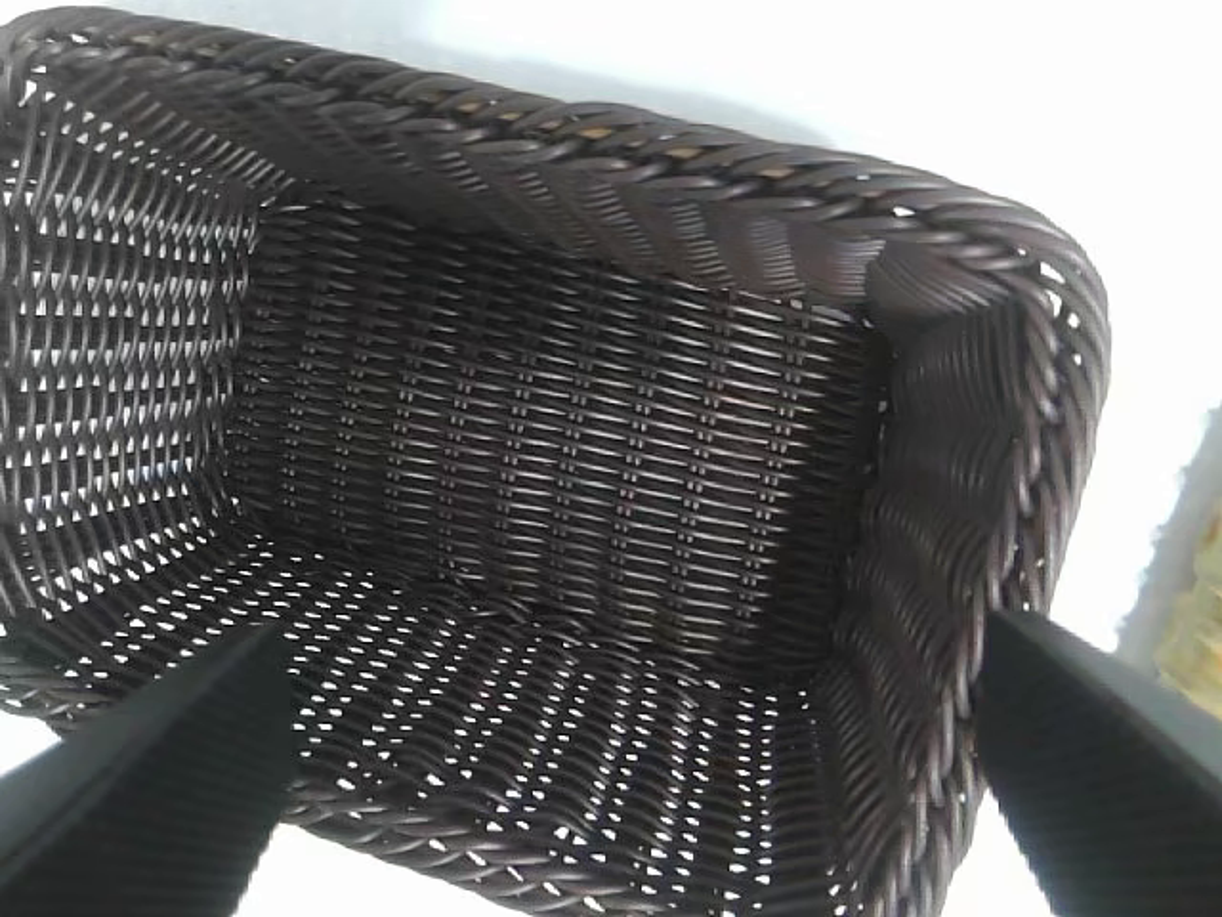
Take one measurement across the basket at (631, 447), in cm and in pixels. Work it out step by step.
Actual span ≈ 18.3 cm
Edges: (423, 871), (573, 106)
Span in the image = √((573 − 423)² + (871 − 106)²) = 780 px
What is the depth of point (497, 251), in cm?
31.5
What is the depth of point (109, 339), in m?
0.291
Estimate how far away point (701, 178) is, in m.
0.209
